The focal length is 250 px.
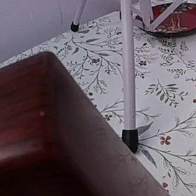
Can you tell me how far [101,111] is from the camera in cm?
33.8

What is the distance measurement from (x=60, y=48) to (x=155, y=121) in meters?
0.310

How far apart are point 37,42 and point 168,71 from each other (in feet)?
1.338

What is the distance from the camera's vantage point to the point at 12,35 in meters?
0.609

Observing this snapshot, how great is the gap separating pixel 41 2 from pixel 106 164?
61.6 cm

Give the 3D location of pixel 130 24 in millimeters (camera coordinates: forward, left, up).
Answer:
(264, -36, 82)

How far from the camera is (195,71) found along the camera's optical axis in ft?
1.153

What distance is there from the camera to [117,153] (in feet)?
0.260

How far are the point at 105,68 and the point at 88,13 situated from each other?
0.313 metres

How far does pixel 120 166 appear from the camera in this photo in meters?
0.074

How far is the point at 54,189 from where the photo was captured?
1.70 inches

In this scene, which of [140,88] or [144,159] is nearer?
[144,159]

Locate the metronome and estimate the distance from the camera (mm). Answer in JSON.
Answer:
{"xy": [60, 176], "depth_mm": 42}

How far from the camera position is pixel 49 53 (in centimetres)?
6.3

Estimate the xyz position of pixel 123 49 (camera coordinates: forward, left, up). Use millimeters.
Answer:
(267, -28, 53)

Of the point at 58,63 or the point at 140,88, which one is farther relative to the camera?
the point at 140,88

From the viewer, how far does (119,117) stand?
321mm

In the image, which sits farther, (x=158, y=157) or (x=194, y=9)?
(x=194, y=9)
